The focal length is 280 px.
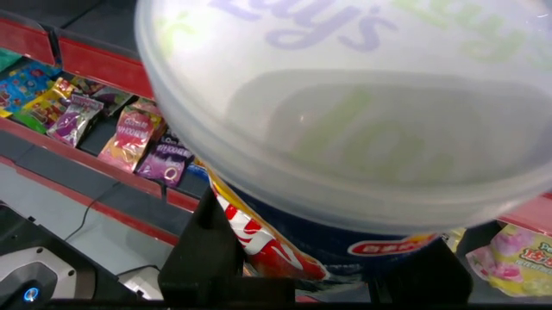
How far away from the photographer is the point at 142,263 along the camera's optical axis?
3.376 ft

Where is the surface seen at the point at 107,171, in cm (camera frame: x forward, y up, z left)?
(73.2, -4.0, 43.0)

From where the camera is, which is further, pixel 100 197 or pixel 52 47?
pixel 100 197

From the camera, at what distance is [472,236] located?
1.994ft

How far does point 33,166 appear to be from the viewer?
112.7 centimetres

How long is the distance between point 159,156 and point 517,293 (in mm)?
829

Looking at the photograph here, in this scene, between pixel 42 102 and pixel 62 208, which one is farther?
pixel 62 208

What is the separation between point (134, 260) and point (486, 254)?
1052mm

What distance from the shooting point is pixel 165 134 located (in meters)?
0.74

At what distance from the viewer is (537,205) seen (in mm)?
243

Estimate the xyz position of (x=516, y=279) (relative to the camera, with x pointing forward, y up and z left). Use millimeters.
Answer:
(542, -235, -460)

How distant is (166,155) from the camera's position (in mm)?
702

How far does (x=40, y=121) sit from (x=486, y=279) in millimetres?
1131

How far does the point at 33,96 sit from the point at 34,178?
20.00 inches

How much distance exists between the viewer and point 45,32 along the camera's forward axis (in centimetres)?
33.1

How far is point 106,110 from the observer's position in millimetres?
776

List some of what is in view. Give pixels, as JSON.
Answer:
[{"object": "translucent lid", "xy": [346, 112]}]

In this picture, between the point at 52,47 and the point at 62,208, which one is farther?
the point at 62,208
